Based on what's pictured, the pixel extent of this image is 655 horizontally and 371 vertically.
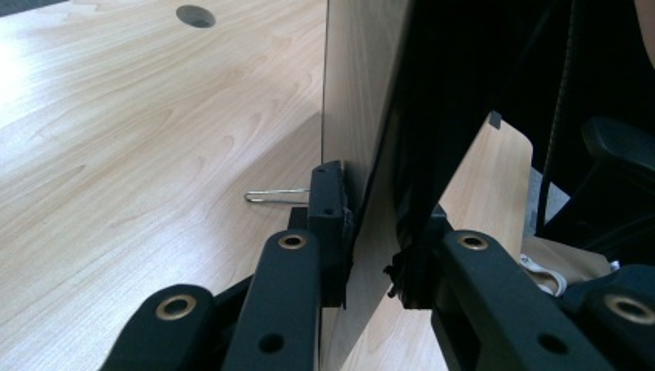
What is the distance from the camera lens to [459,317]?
74 mm

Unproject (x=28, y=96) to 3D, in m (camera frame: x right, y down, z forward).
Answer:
(-0.263, -0.078, 0.293)

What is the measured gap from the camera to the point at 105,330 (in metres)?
0.221

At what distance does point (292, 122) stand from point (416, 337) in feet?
0.851

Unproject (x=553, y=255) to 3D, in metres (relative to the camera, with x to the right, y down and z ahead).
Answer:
(0.299, 0.093, 0.440)

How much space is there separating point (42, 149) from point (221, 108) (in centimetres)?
16.0

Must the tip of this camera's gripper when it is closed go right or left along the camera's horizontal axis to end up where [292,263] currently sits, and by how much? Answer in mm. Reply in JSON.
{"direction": "left", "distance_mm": 17}

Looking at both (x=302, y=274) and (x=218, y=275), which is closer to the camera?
(x=302, y=274)

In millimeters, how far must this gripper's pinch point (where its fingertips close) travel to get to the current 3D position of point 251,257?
198

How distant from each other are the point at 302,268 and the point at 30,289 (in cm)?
24.9

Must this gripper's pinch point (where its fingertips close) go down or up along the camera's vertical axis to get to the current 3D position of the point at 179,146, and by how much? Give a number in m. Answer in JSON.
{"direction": "up", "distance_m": 0.040}

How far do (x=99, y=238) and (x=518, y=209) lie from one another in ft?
1.576

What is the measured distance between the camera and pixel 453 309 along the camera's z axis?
7.5 cm

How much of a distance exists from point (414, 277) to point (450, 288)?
0.036ft

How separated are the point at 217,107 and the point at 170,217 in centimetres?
14.0

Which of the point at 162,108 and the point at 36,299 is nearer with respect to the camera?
the point at 36,299

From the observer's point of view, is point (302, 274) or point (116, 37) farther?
point (116, 37)

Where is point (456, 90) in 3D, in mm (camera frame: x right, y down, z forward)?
(20, -15, 52)

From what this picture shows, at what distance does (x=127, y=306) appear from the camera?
0.765 feet

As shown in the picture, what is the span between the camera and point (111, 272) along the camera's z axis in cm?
24.1

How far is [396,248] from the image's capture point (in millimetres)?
79

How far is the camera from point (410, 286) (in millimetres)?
85

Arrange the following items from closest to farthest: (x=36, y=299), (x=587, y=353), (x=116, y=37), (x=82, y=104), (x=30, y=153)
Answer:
(x=587, y=353) → (x=36, y=299) → (x=30, y=153) → (x=82, y=104) → (x=116, y=37)

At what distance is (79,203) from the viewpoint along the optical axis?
0.259 metres

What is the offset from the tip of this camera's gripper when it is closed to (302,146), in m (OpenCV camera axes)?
(-0.038, -0.046, 0.266)

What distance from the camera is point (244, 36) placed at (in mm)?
453

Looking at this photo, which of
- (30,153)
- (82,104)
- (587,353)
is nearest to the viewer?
(587,353)
